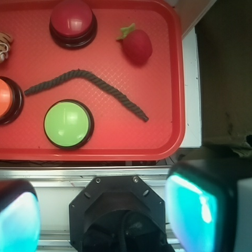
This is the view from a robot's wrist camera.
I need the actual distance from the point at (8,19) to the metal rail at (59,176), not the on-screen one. around 0.319 m
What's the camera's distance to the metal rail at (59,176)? around 0.293 m
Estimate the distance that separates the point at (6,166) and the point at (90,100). around 0.196 m
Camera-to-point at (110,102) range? around 0.312 m
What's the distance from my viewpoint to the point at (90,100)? around 0.307 m
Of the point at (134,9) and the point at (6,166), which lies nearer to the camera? the point at (6,166)
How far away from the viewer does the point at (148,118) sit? around 0.318 m
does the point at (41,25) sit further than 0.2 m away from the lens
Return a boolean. true
